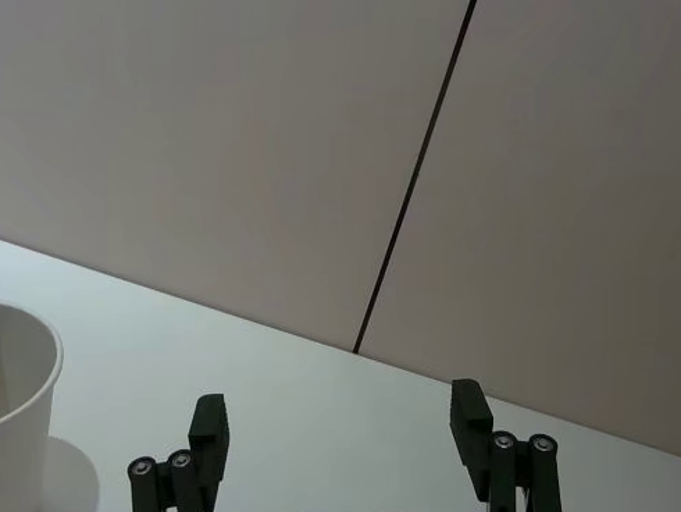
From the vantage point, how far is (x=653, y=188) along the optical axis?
0.383 metres

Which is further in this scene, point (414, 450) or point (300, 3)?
point (414, 450)

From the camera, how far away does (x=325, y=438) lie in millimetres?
406

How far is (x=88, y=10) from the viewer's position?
0.391m

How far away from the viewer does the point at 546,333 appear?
1.483 feet

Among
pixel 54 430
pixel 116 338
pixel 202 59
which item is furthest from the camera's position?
pixel 116 338

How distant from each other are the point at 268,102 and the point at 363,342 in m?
0.221

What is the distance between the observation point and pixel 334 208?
433mm

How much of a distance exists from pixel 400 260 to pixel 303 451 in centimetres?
16.3

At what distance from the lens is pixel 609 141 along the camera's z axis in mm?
374

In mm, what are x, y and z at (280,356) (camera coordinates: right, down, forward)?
(-52, 86, 468)

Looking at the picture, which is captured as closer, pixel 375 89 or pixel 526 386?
pixel 375 89

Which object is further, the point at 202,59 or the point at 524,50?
the point at 202,59

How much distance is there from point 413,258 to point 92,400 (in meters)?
0.260

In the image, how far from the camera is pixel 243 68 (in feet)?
1.291

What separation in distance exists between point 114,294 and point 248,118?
0.202m

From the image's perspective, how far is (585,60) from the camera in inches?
13.90

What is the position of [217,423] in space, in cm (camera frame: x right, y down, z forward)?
(-3.5, 4.7, 15.5)

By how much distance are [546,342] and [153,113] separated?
0.367m

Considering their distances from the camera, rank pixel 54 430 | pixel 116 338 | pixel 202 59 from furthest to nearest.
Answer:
pixel 116 338, pixel 202 59, pixel 54 430

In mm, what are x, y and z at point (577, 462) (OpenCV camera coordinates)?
(193, 168, 453)

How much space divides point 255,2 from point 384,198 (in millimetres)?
168

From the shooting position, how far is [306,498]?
1.187 ft
